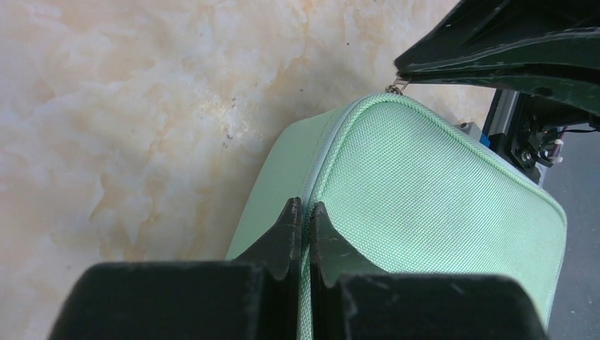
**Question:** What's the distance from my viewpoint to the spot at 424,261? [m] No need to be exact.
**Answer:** 0.18

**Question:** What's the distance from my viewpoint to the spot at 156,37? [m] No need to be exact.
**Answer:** 0.20

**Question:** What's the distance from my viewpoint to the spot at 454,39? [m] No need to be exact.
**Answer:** 0.18

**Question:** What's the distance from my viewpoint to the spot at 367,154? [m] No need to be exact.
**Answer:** 0.16

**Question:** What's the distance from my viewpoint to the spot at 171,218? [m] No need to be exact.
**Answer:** 0.20

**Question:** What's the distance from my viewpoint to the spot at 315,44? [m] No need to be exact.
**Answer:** 0.27

